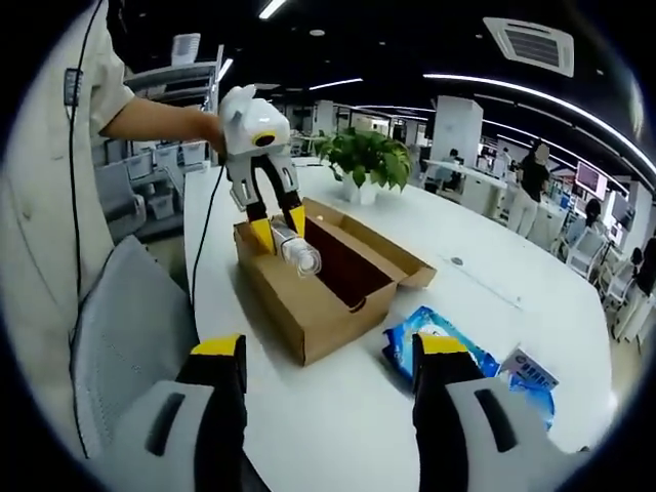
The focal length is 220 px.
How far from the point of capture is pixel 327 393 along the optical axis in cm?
22.4

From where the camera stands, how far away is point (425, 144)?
5.312 metres

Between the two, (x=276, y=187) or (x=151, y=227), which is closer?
(x=276, y=187)

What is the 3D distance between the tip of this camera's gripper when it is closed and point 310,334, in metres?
0.108

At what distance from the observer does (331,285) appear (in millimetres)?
409

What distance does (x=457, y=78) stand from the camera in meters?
2.633

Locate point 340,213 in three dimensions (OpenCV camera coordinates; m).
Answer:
(0.031, -0.077, 0.577)

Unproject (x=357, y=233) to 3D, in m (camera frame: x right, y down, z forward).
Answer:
(0.071, -0.023, 0.548)

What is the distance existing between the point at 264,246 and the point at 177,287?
0.230m

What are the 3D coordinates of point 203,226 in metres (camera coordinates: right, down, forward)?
(-0.393, -0.051, 0.594)

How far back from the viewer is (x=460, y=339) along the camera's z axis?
25.6cm

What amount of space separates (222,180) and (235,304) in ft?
3.173

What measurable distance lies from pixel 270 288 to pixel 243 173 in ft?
0.490

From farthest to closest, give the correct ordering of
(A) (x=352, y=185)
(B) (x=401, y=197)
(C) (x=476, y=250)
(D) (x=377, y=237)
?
(B) (x=401, y=197)
(A) (x=352, y=185)
(C) (x=476, y=250)
(D) (x=377, y=237)

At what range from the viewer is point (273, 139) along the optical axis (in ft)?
0.705

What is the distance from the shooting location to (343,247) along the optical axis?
0.374 metres

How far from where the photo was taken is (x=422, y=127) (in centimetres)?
528.3

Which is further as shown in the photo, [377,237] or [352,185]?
[352,185]

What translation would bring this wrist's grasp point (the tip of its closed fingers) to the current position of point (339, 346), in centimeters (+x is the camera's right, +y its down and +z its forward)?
(0.4, 9.4, 15.5)

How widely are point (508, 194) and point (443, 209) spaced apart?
223.9cm

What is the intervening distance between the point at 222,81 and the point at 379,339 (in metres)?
6.680

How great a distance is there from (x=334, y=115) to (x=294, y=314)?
679.5 cm

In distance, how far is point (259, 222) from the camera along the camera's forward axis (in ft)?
0.806

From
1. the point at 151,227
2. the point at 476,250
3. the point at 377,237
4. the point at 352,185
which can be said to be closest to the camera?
the point at 377,237

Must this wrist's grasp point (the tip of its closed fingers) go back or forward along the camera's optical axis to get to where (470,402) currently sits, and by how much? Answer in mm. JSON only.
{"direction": "back", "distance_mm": 84}

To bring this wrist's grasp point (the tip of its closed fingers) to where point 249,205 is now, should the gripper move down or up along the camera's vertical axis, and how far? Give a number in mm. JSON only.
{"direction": "up", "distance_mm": 99}
